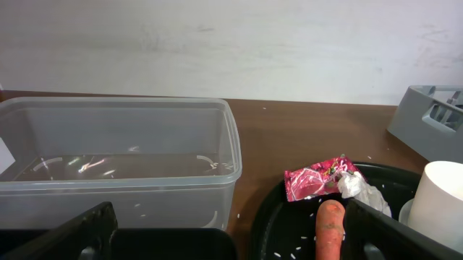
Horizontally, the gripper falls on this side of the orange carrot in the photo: left
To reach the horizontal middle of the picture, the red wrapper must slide left.
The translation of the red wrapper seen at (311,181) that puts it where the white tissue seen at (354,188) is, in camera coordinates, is 0.053 m right, 0.005 m down and 0.019 m back.
